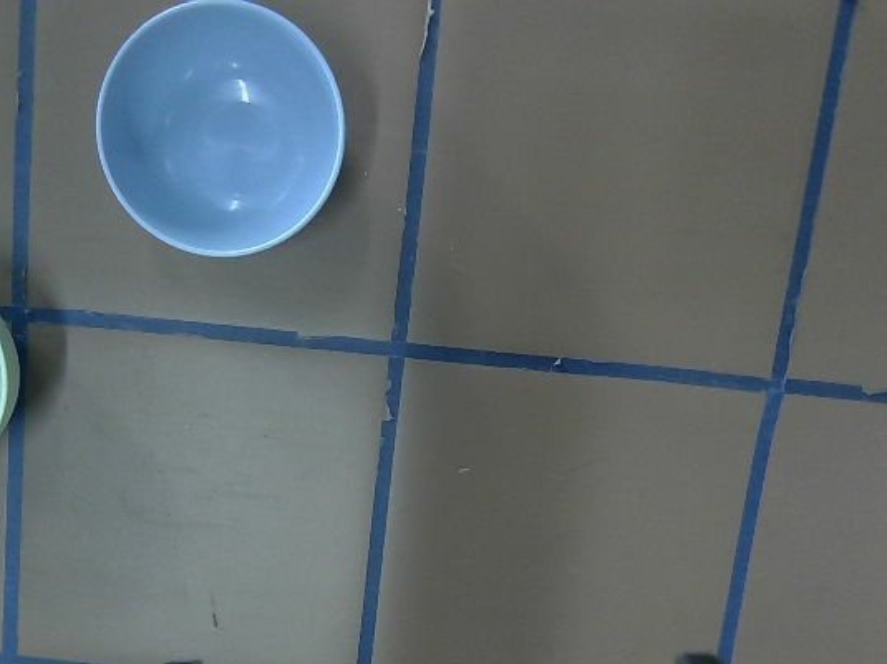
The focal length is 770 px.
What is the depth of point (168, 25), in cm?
41.2
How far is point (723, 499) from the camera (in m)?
0.50
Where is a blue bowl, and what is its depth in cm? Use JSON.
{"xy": [221, 111], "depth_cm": 45.5}
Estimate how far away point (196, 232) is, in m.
0.44
